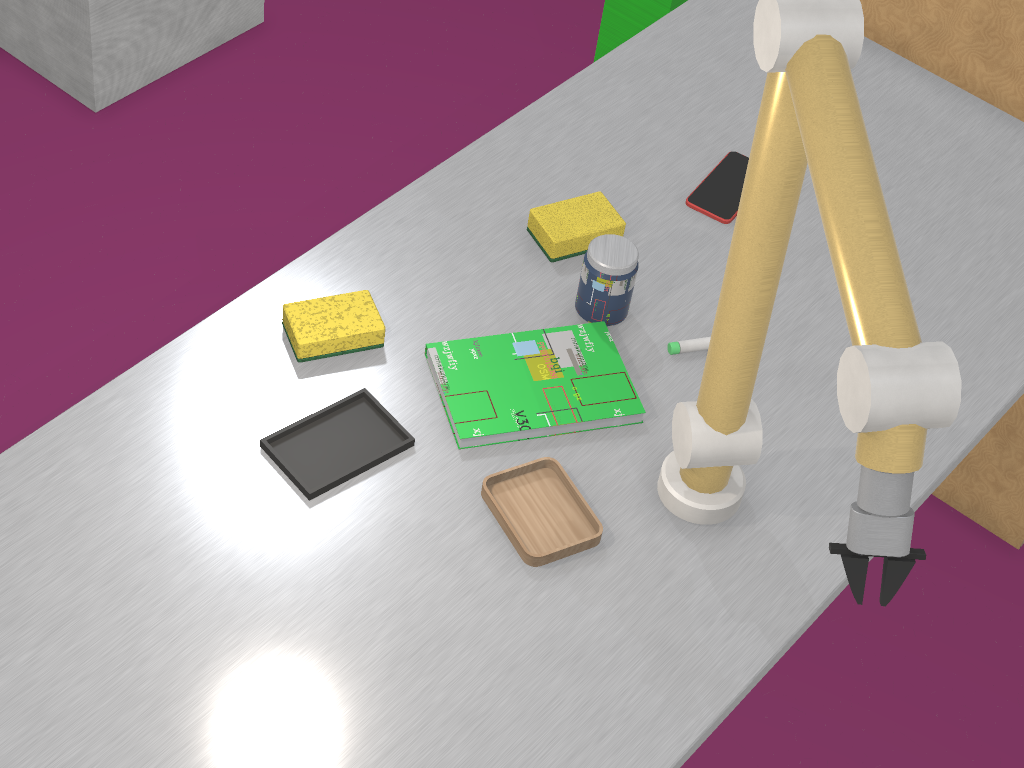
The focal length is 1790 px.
Question: Distance from the phone @ [721, 189] to the book @ [533, 384]?
A. 0.5 metres B. 0.7 metres
Answer: A. 0.5 metres

Question: Distance from the jar @ [607, 280] to the tray @ [337, 443]?
A. 0.4 metres B. 0.7 metres
Answer: A. 0.4 metres

Question: Distance from point [979, 175] to point [47, 457]?
A. 1.4 metres B. 2.0 metres C. 1.0 metres D. 2.8 metres
Answer: A. 1.4 metres

Question: Distance from point [286, 470] to point [751, 462]?
A. 1.0 metres B. 0.5 metres
Answer: B. 0.5 metres

Question: Distance from point [303, 239] to point [378, 319]?
A. 1.4 metres B. 2.8 metres C. 0.3 metres D. 0.6 metres
Answer: A. 1.4 metres

Question: Camera distance of the jar @ [607, 280]?
A. 8.0 metres B. 4.2 metres C. 15.0 metres D. 2.3 metres
Answer: D. 2.3 metres

Question: Is the separation between the tray @ [337, 443] and the camera under 4 metres?
A. Yes B. No
Answer: A. Yes

